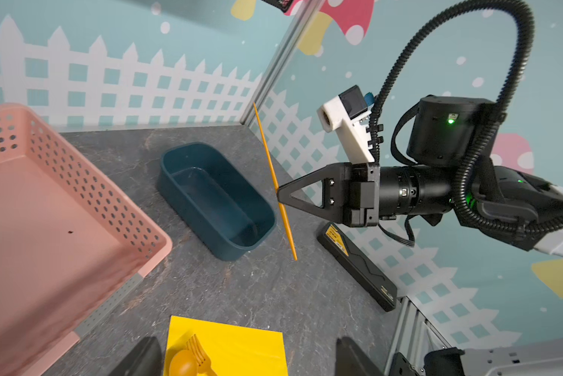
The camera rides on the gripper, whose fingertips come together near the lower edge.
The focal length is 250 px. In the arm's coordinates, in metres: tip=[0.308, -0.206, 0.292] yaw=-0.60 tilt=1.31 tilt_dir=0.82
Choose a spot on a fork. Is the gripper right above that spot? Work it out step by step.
Fork: at (192, 345)
Going straight down, the gripper lands: below the picture
Error right in the picture ≈ 0.063 m
Error up in the picture ≈ 0.097 m
Picture right, in the arm's axes = (cos(yaw), sin(yaw)) = (cos(-0.60), sin(-0.60)) = (0.825, -0.565)
Picture up, in the arm's axes = (-sin(yaw), cos(yaw)) = (0.565, 0.825)
Move = error right × picture right + error up × picture up = 0.063 × (0.825, -0.565) + 0.097 × (0.565, 0.825) = (0.107, 0.044) m
Goal = tip + move = (0.308, -0.206) + (0.107, 0.044) = (0.415, -0.162) m
Distance to move = √(0.107² + 0.044²) = 0.116 m
Lined up (within 0.02 m)? 0.116 ≥ 0.02, so no
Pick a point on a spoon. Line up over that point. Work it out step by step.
Spoon: at (182, 367)
Going straight down, the gripper lands: below the picture
Error right in the picture ≈ 0.052 m
Error up in the picture ≈ 0.069 m
Picture right, in the arm's axes = (cos(yaw), sin(yaw)) = (cos(-0.60), sin(-0.60)) = (0.825, -0.565)
Picture up, in the arm's axes = (-sin(yaw), cos(yaw)) = (0.565, 0.825)
Move = error right × picture right + error up × picture up = 0.052 × (0.825, -0.565) + 0.069 × (0.565, 0.825) = (0.082, 0.028) m
Goal = tip + move = (0.308, -0.206) + (0.082, 0.028) = (0.390, -0.178) m
Distance to move = √(0.082² + 0.028²) = 0.087 m
Lined up already (within 0.02 m)? 0.087 ≥ 0.02, so no
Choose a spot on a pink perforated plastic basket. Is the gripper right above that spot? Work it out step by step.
Pink perforated plastic basket: at (20, 245)
Going straight down, the gripper lands: below the picture
Error right in the picture ≈ -0.182 m
Error up in the picture ≈ 0.174 m
Picture right, in the arm's axes = (cos(yaw), sin(yaw)) = (cos(-0.60), sin(-0.60)) = (0.825, -0.565)
Picture up, in the arm's axes = (-sin(yaw), cos(yaw)) = (0.565, 0.825)
Move = error right × picture right + error up × picture up = -0.182 × (0.825, -0.565) + 0.174 × (0.565, 0.825) = (-0.052, 0.246) m
Goal = tip + move = (0.308, -0.206) + (-0.052, 0.246) = (0.256, 0.040) m
Distance to move = √((-0.052)² + 0.246²) = 0.251 m
Lined up (within 0.02 m)? 0.251 ≥ 0.02, so no
